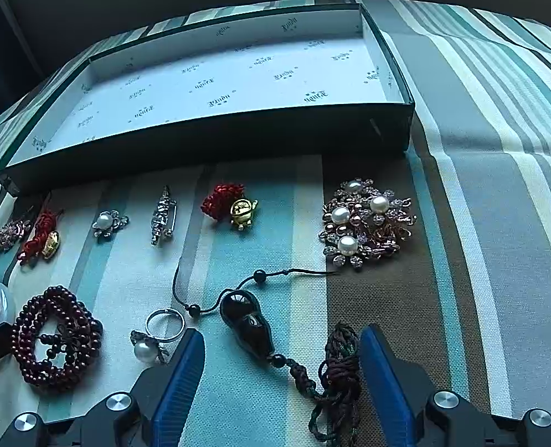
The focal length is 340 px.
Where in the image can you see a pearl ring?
(157,337)

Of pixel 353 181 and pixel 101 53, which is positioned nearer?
pixel 353 181

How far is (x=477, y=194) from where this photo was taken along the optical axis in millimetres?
165

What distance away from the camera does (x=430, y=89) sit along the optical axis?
237mm

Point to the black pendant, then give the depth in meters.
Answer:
[248, 326], 0.130 meters

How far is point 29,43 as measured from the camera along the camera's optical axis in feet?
2.407

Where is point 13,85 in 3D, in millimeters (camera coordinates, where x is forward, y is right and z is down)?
(680, -730, -405)

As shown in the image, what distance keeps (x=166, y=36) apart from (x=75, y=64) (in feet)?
1.120

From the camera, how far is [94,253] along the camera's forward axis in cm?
18.6

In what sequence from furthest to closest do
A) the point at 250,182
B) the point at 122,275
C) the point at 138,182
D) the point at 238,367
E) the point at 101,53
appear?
1. the point at 101,53
2. the point at 138,182
3. the point at 250,182
4. the point at 122,275
5. the point at 238,367

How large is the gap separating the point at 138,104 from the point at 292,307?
25.1 centimetres

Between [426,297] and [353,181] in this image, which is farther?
[353,181]

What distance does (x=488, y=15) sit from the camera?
411 mm

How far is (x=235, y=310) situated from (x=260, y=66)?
0.239 metres

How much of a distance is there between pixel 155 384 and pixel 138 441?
2.0 centimetres

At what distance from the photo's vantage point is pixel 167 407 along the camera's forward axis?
0.237ft

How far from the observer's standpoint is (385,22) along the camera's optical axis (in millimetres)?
382

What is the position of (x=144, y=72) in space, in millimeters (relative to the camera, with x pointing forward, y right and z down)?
(341, -150, -176)

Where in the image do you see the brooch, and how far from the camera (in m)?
(365,223), 0.160 m

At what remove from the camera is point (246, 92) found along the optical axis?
0.861ft
